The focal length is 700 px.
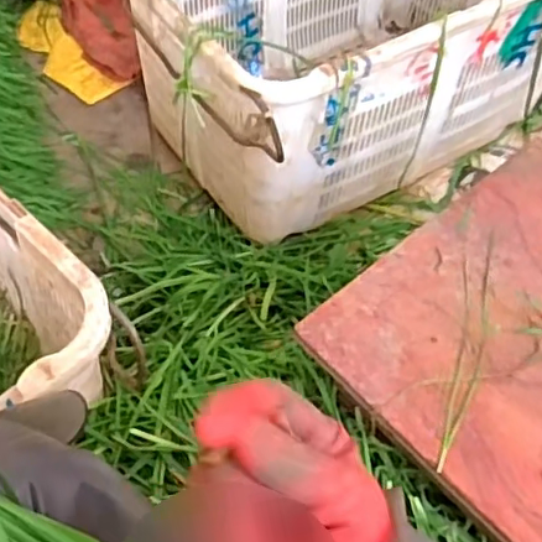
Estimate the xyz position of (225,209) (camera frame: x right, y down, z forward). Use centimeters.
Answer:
(-8.1, -10.2, 120.6)

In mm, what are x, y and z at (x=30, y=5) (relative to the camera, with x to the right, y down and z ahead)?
(-518, -565, 1497)

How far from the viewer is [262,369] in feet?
2.514

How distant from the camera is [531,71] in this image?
1.244m

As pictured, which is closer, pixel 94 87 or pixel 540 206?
pixel 540 206

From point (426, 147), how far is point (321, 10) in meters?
0.455

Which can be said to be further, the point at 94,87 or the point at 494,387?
the point at 94,87

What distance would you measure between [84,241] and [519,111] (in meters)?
0.807

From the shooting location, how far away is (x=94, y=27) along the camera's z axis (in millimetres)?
1467

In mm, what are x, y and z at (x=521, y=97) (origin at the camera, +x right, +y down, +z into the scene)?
(427, -297, 1322)

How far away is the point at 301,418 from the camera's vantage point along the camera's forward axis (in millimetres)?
299

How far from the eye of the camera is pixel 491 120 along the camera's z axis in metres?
1.331

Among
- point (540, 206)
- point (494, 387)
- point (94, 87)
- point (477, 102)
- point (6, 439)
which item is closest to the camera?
point (6, 439)

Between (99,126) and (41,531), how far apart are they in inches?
43.83

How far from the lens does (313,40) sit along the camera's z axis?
1526 millimetres

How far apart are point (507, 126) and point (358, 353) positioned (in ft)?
2.857

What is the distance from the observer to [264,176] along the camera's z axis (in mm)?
1040

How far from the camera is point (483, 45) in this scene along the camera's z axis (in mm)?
1102

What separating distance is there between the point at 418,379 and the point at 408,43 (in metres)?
0.512

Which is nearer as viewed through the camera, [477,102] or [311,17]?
[477,102]

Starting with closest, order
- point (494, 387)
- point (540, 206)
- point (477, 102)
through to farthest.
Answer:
point (494, 387) < point (540, 206) < point (477, 102)

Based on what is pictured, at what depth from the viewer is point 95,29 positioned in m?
1.466

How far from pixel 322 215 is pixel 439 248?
47.8cm
